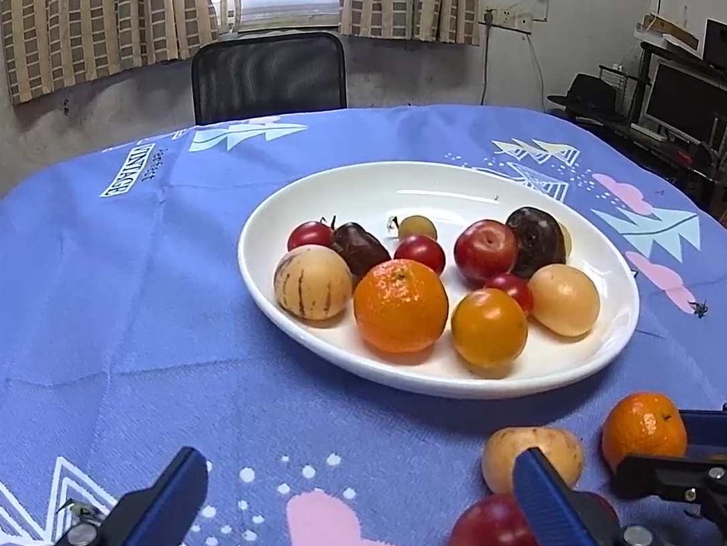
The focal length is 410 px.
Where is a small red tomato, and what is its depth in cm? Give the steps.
Position in the image: (424, 250)
Edge pixels: (399, 243), (445, 260)
Size in the image = sqrt((445 - 399)^2 + (260 - 243)^2) = 49 px
Physical size: about 3.0 cm
Distance from the camera = focal length * physical size / size in the image = 410 * 3.0 / 49 = 25.1 cm
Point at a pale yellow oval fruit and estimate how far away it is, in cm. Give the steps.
Position in the image: (312, 277)
Edge pixels: (313, 245), (313, 320)
Size in the image = 320 - 245 = 75 px
Physical size: about 3.9 cm
Distance from the camera = focal length * physical size / size in the image = 410 * 3.9 / 75 = 21.3 cm
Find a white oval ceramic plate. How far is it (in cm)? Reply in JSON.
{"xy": [367, 195], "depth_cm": 32.3}
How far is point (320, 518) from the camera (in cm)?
15.2
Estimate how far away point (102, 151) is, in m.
0.499
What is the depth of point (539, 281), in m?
0.214
